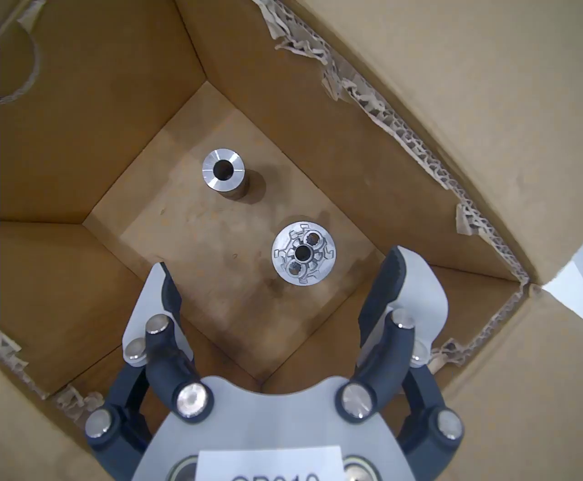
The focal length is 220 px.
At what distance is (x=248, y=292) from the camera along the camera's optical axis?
0.257 metres

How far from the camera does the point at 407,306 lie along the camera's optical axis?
0.256ft

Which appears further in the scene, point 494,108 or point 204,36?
point 204,36

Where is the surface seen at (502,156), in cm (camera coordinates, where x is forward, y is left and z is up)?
(9.8, -10.5, 4.1)

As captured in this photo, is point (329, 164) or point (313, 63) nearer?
point (313, 63)

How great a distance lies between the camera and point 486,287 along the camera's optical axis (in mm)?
124

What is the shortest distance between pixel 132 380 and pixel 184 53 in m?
0.262

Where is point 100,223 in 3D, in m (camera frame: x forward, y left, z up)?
(0.243, 0.210, 0.021)

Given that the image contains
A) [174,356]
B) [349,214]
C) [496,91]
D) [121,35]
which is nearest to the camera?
[174,356]

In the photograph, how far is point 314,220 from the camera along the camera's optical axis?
0.836 feet

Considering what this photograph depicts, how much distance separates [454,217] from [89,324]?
0.259 metres

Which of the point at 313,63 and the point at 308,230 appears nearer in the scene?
the point at 313,63

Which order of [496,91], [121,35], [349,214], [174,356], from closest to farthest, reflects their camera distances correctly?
[174,356]
[496,91]
[121,35]
[349,214]

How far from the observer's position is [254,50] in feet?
0.436

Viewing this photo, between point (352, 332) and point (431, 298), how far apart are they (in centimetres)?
14.1

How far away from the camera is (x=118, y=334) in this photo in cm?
17.8

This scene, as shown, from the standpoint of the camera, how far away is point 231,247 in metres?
0.253

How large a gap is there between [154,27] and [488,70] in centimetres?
23.1

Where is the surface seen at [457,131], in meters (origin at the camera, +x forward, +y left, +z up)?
(0.096, -0.080, 0.051)

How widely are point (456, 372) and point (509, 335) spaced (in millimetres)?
33

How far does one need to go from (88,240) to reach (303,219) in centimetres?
23.4

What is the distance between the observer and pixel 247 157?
9.67 inches

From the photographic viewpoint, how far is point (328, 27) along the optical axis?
9.2cm
